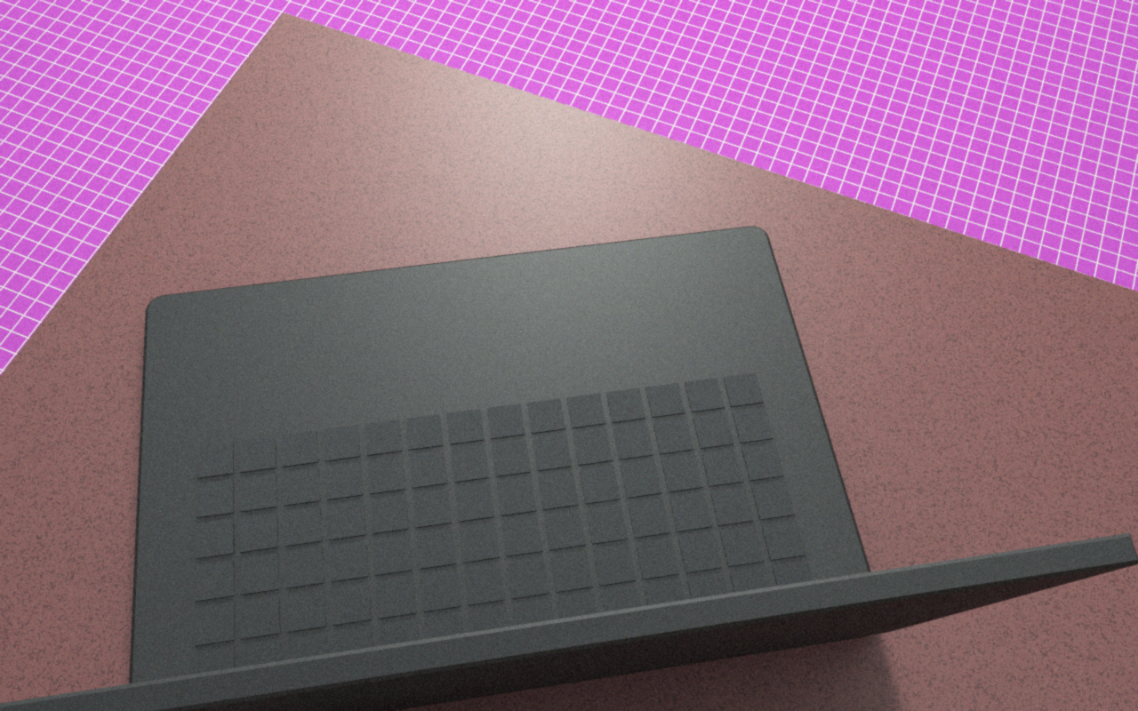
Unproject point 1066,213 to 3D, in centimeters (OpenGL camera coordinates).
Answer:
(66.7, 19.0, -142.0)

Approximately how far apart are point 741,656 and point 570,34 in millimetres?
1267

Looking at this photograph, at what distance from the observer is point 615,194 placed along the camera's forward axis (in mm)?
577

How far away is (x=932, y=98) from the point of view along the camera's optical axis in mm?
1517

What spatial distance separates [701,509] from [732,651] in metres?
0.09

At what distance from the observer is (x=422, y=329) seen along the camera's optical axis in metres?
0.52

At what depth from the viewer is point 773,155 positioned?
1460mm

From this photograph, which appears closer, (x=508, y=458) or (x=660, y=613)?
(x=660, y=613)

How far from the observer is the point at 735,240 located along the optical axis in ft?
1.80

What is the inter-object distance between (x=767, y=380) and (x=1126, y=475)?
174 millimetres

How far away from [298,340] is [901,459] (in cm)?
29.5

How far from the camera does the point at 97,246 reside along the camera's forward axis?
136.3 cm

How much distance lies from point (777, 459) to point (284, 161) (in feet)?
1.02

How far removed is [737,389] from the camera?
0.51 meters

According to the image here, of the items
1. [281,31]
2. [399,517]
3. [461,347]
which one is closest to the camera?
[399,517]

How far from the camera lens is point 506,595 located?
454 millimetres

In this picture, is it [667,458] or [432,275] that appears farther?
[432,275]

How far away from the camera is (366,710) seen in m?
0.40

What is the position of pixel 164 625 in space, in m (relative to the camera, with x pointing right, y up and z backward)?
(-0.170, -0.113, -0.445)

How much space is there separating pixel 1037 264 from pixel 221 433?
1.385ft

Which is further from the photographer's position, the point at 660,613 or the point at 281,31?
the point at 281,31

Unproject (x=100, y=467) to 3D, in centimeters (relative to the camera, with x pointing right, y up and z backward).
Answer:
(-21.8, -5.2, -49.3)

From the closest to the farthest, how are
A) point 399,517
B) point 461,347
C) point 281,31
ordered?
point 399,517
point 461,347
point 281,31
